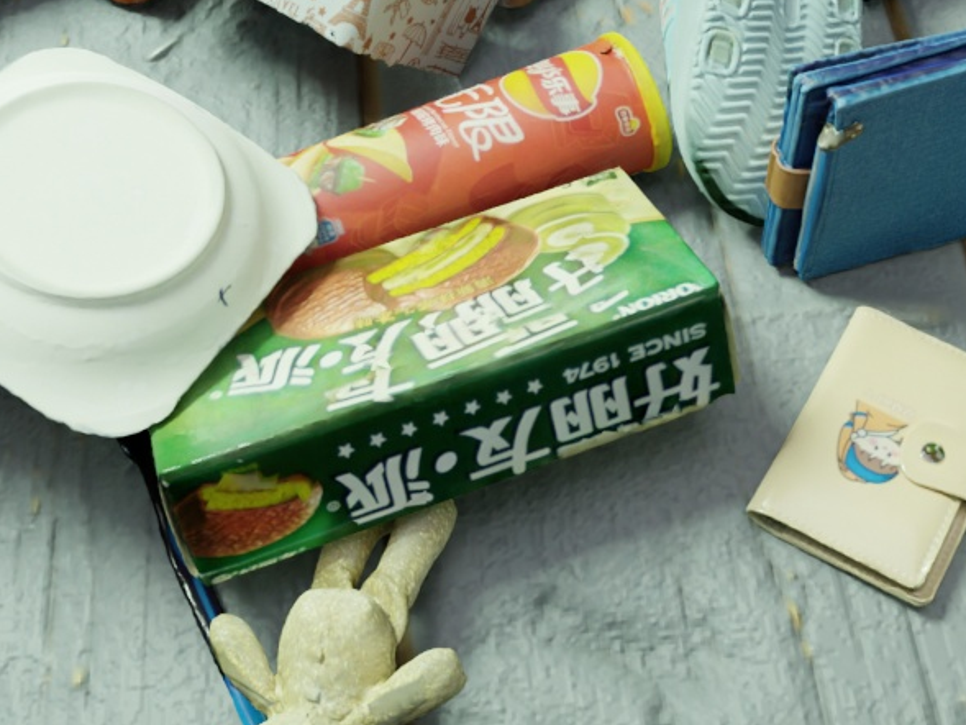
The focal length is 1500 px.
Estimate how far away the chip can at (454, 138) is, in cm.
72.1
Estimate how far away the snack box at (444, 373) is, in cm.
64.6
